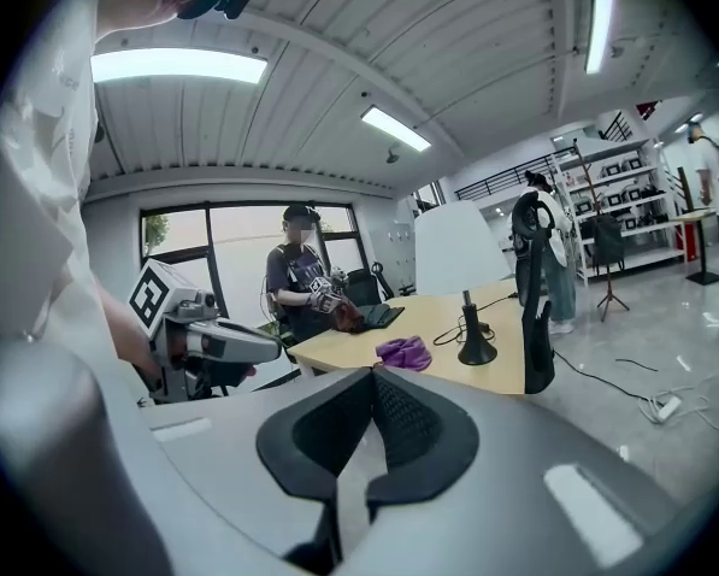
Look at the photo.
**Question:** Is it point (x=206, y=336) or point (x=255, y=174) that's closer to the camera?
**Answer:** It's point (x=206, y=336).

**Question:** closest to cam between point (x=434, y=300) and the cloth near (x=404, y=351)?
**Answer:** Going with the cloth near (x=404, y=351).

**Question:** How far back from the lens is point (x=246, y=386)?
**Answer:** 207 centimeters from the camera.

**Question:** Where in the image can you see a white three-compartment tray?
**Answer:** I don't see a white three-compartment tray.

